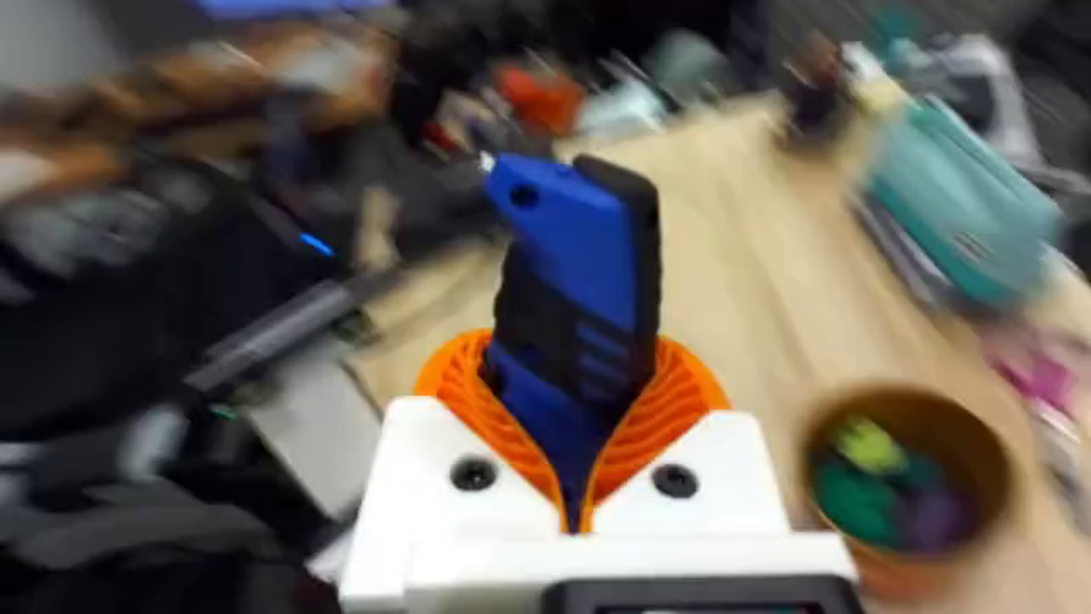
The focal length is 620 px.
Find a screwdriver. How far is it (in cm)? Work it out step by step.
Location: (571, 292)
Endpoints: (492, 342), (656, 346)
Apparent size = √((656 − 492)² + (346 − 342)²) = 164 px
Real size ≈ 4.3 cm
Distance = focal length × real size / apparent size = 620 × 4.3 / 164 = 16.3 cm
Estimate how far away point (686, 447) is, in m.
0.127
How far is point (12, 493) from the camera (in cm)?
44.1
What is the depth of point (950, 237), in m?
0.581
